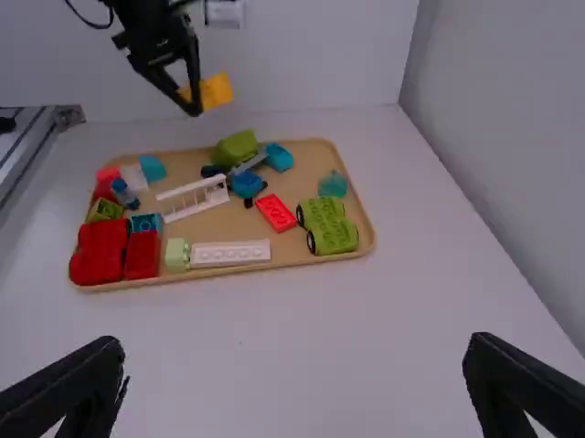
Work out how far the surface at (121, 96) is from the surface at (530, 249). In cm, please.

71.1

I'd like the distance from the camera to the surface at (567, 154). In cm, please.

39.1

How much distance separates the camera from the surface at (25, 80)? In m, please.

0.621

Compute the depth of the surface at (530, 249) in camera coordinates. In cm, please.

45.4

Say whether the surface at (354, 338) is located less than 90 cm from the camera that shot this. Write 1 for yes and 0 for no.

1

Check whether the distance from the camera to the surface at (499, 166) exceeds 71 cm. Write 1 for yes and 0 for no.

0

